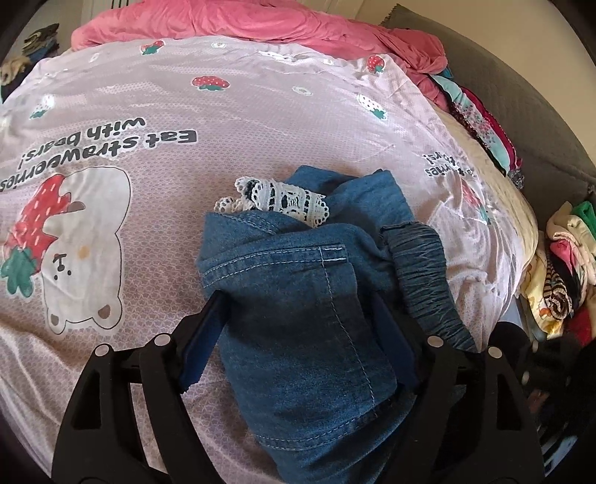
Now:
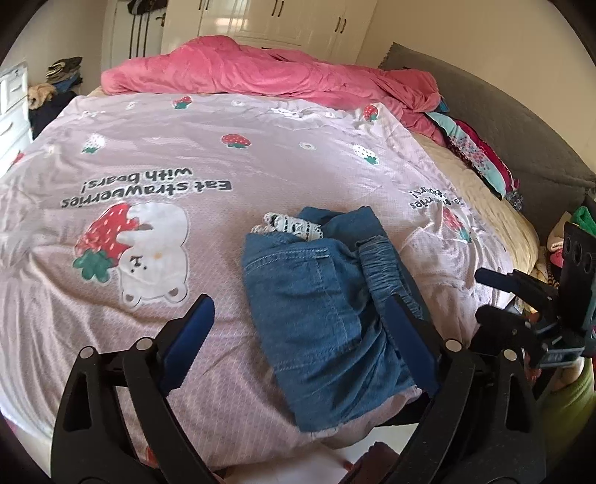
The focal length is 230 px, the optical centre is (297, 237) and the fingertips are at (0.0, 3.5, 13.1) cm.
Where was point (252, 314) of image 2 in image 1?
[219, 349]
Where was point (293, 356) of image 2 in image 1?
[287, 435]
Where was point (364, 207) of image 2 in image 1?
[382, 171]
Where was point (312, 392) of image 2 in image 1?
[317, 480]
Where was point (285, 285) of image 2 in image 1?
[271, 312]
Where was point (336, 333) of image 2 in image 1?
[359, 402]
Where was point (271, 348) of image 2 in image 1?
[251, 414]
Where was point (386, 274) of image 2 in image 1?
[434, 290]
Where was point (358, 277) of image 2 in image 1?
[391, 292]
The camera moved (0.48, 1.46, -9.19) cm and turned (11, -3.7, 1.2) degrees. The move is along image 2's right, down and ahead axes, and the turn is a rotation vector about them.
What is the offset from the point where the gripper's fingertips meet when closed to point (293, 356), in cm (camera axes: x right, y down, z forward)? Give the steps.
In image 1: (287, 435)
Lens distortion: too large to triangulate
Estimated depth ≈ 14.7 cm
Right of the camera ≈ -0.3 cm
Down from the camera ≈ 8.4 cm
From the fingertips = (right, down, depth) - fingertips = (-0.3, 8.4, 14.7) - (0.0, 3.5, 13.1) = (-0.3, 4.9, 1.6) cm
Would the fingertips close on that exact spot? no
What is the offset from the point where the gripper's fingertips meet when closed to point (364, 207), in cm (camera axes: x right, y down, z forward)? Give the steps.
In image 1: (382, 171)
Lens distortion: too large to triangulate
Estimated depth ≈ 30.1 cm
Right of the camera ≈ 9.1 cm
Down from the camera ≈ -4.1 cm
From the fingertips = (right, down, depth) - fingertips = (9.1, -4.1, 30.1) - (0.0, 3.5, 13.1) = (9.1, -7.6, 17.0) cm
Would the fingertips close on that exact spot? no
